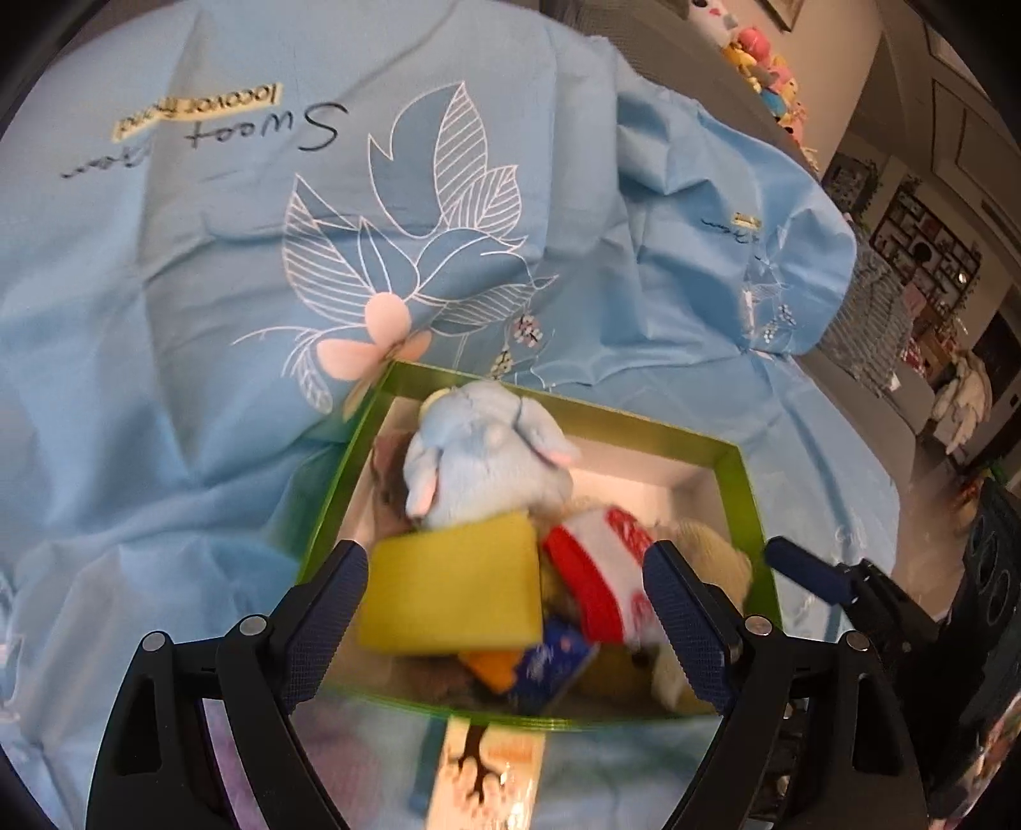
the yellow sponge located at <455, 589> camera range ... 17.3 cm.
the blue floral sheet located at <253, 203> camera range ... 14.2 cm.
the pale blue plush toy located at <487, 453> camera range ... 19.2 cm.
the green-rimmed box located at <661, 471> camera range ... 30.6 cm.
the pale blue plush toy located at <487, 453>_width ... 8.9 cm.
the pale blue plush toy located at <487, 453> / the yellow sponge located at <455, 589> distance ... 6.7 cm.
